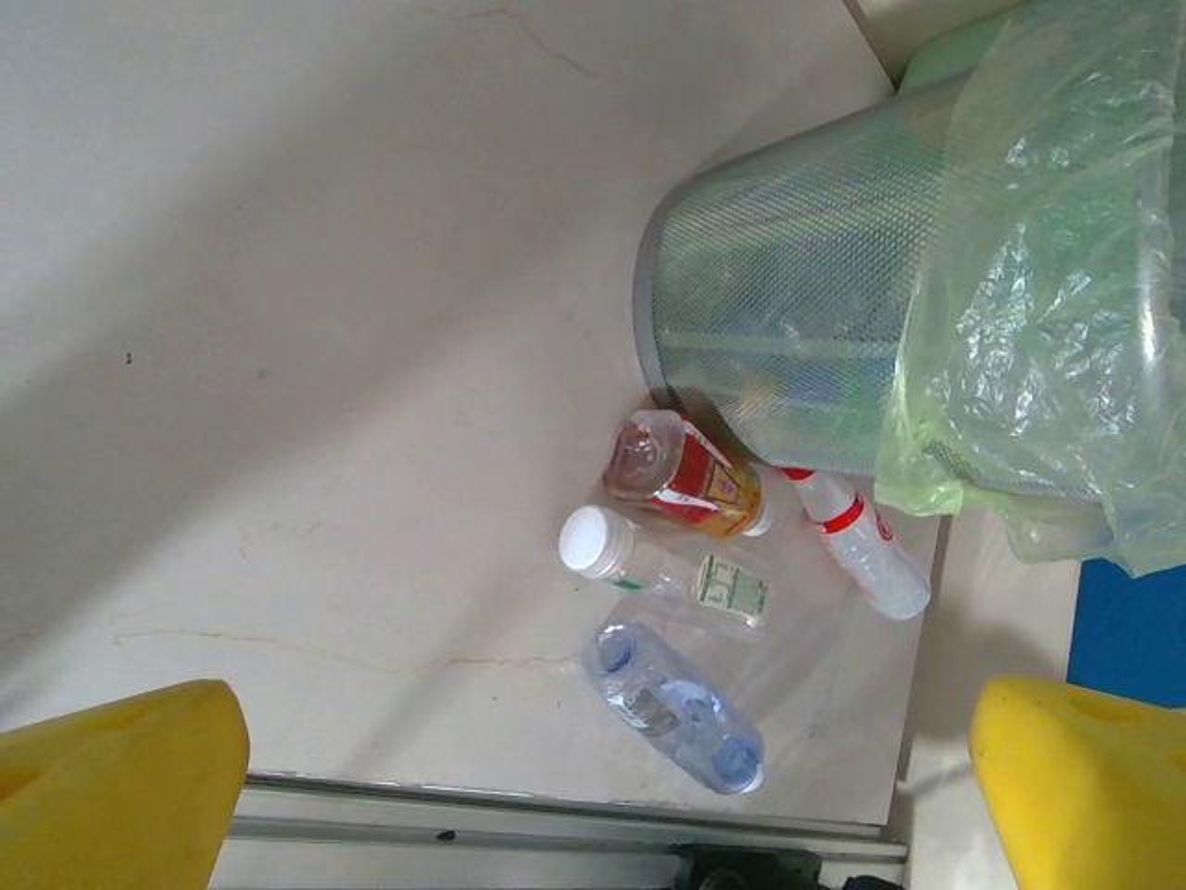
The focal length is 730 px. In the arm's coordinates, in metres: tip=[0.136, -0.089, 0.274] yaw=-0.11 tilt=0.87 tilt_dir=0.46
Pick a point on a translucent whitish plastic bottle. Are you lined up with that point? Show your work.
Translucent whitish plastic bottle: at (656, 690)
Where the gripper would land, going straight down: (128, 531)
Gap right in the image ≈ 0.261 m
Gap up in the image ≈ -0.119 m
Image right, in the arm's axes = (cos(yaw), sin(yaw)) = (cos(-0.11), sin(-0.11)) = (0.994, -0.110)
Image up, in the arm's axes = (-sin(yaw), cos(yaw)) = (0.110, 0.994)
Move = gap right × image right + gap up × image up = 0.261 × (0.994, -0.110) + (-0.119) × (0.110, 0.994) = (0.246, -0.147) m
Target = tip + move = (0.136, -0.089) + (0.246, -0.147) = (0.382, -0.236) m
Distance to move = √(0.246² + (-0.147)²) = 0.287 m
Lined up (within 0.02 m)? 0.287 ≥ 0.02, so no
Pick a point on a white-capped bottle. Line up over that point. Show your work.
White-capped bottle: at (677, 564)
Where the gripper would land, going straight down: (128, 531)
Gap right in the image ≈ 0.274 m
Gap up in the image ≈ -0.045 m
Image right, in the arm's axes = (cos(yaw), sin(yaw)) = (cos(-0.11), sin(-0.11)) = (0.994, -0.110)
Image up, in the arm's axes = (-sin(yaw), cos(yaw)) = (0.110, 0.994)
Move = gap right × image right + gap up × image up = 0.274 × (0.994, -0.110) + (-0.045) × (0.110, 0.994) = (0.267, -0.075) m
Target = tip + move = (0.136, -0.089) + (0.267, -0.075) = (0.403, -0.164) m
Distance to move = √(0.267² + (-0.075)²) = 0.277 m
Lined up before the move (within 0.02 m)? 0.277 ≥ 0.02, so no
